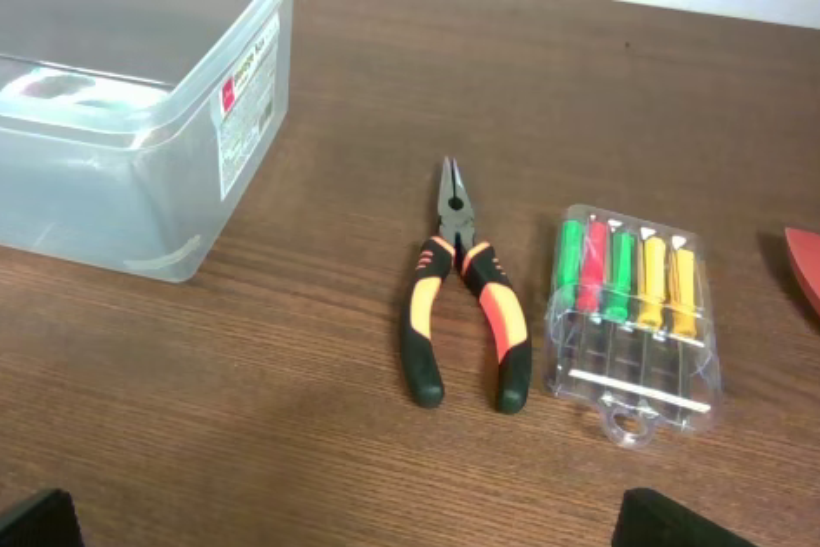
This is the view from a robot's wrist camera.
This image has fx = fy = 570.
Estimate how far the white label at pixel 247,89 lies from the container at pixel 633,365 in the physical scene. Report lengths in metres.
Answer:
0.214 m.
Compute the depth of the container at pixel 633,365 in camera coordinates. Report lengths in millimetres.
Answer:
241 mm.
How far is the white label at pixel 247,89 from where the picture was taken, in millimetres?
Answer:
265 mm.
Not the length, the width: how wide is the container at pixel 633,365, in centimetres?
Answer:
7.3 cm.
